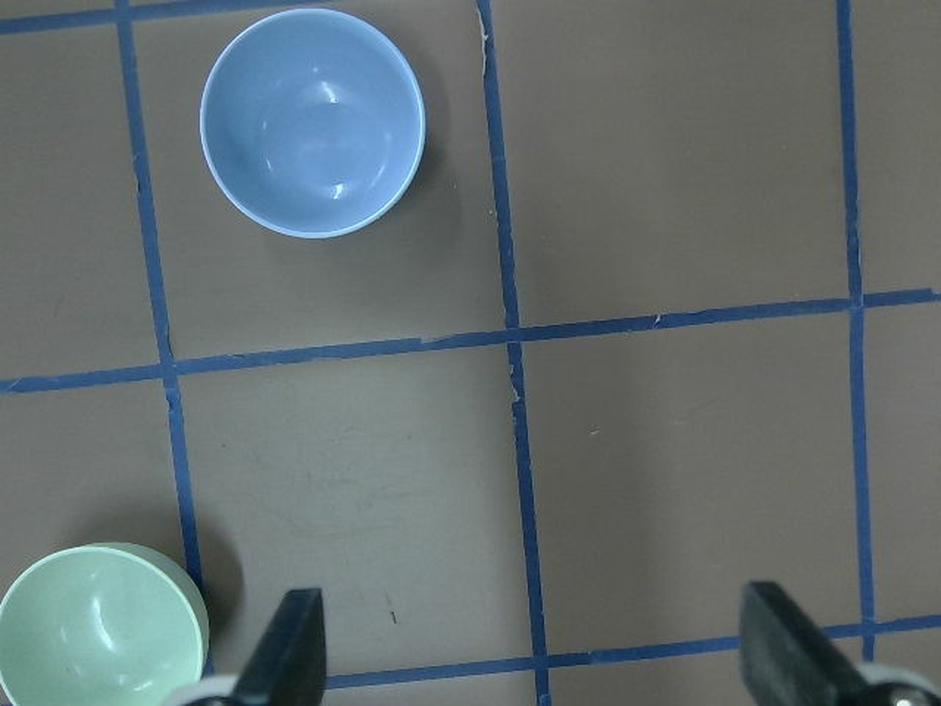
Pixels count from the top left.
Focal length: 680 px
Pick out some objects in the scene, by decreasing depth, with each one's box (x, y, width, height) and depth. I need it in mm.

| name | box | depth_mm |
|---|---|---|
| light green bowl | [0, 543, 209, 163] | 481 |
| light blue bowl | [200, 9, 225, 229] | 459 |

